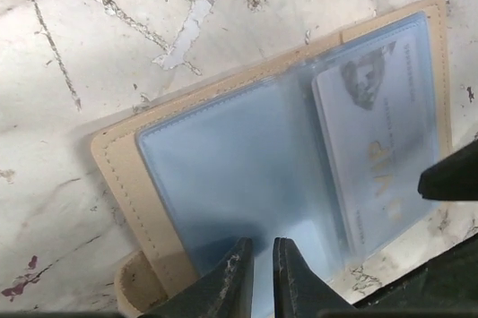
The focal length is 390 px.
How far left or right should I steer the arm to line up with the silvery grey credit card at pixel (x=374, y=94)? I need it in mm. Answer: 47 to the right
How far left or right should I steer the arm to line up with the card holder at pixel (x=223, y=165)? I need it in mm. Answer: 14 to the left
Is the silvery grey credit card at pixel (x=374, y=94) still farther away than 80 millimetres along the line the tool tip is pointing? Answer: Nope
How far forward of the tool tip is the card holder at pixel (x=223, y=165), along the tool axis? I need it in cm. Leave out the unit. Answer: 1.7
